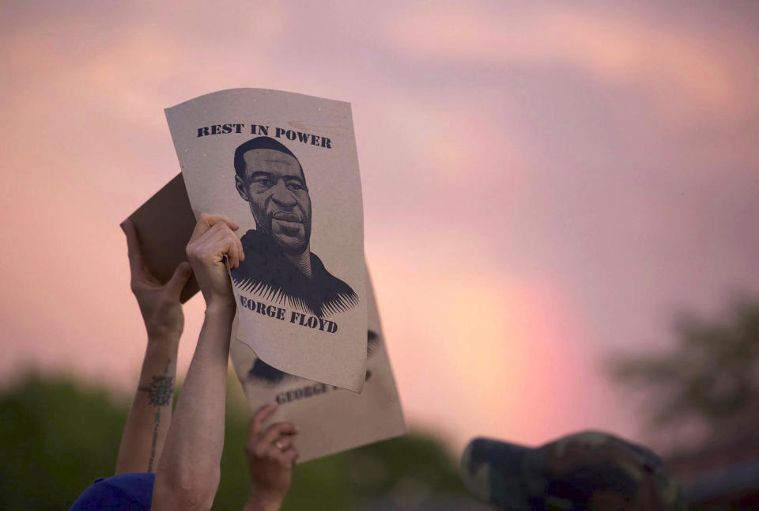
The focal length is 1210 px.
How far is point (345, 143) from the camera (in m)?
1.755
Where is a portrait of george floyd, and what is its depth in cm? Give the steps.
Position in the image: (285, 221)
Edge pixels: (242, 88), (339, 385)
Span in pixels = √((339 - 242)² + (385 - 88)²) = 312 px
Real span ≈ 44.0 cm
Depth = focal length · real span / span in pixels = 1210 · 44.0 / 312 = 170.6 cm
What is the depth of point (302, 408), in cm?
208.1
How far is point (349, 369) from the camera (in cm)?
164.4
